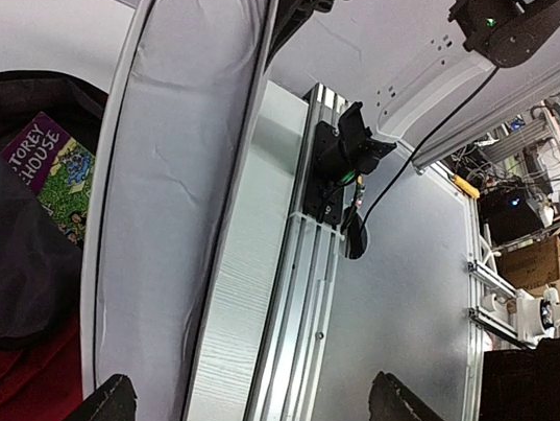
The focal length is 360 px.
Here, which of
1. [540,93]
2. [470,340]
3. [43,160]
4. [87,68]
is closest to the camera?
[43,160]

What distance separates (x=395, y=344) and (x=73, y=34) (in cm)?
74.3

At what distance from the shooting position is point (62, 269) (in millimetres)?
261

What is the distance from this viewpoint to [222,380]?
1.319 ft

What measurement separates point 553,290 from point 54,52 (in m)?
1.293

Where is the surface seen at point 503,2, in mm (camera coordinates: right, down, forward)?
(234, -212, 275)

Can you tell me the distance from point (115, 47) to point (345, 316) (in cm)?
56.0

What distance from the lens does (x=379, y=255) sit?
2.021 ft

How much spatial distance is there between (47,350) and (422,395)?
0.600 meters

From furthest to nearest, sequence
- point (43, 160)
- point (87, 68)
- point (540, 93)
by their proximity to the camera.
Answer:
point (540, 93)
point (87, 68)
point (43, 160)

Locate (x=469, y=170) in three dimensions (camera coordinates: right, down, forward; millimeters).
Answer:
(1491, -308, 2513)

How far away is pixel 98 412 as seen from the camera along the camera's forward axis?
0.214 feet

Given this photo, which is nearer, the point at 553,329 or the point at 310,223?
the point at 310,223

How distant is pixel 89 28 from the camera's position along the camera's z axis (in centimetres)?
47.2

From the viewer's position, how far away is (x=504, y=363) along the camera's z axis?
80.4cm

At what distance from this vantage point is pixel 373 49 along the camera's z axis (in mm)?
594

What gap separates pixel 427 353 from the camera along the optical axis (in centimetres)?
60.0

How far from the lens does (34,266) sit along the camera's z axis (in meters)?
0.254

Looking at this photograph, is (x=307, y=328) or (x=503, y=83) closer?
(x=307, y=328)

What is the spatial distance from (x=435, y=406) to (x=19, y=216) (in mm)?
718

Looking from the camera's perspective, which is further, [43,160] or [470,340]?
[470,340]

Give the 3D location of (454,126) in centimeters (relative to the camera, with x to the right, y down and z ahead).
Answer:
(37.9, -17.9, 69.5)

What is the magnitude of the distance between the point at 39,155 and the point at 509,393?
1.125m
